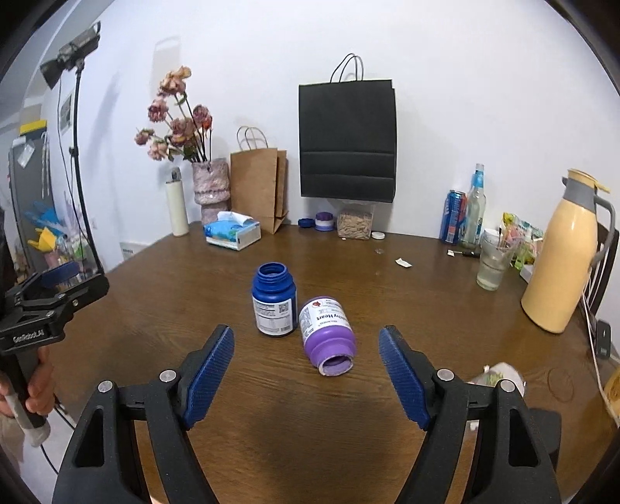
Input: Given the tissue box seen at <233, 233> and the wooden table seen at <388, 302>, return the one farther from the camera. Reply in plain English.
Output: The tissue box sits farther back.
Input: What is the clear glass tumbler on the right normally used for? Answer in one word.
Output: Drinking
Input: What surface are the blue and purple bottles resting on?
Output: A brown wooden table
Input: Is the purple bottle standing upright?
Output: No, it's lying on its side.
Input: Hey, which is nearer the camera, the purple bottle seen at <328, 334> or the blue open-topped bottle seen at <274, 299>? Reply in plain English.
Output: The purple bottle, it seems.
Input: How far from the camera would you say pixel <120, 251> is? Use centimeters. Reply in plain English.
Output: It's about 122.5 centimeters away.
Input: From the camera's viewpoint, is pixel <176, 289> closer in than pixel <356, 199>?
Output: Yes.
